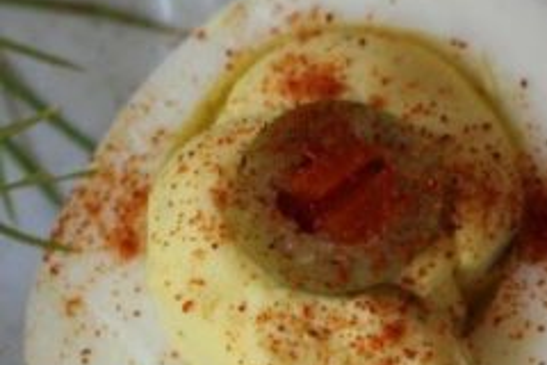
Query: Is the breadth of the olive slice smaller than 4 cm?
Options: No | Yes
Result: Yes
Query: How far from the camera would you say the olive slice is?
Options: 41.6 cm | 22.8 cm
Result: 22.8 cm
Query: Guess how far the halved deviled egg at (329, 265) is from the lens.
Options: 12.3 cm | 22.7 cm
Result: 22.7 cm
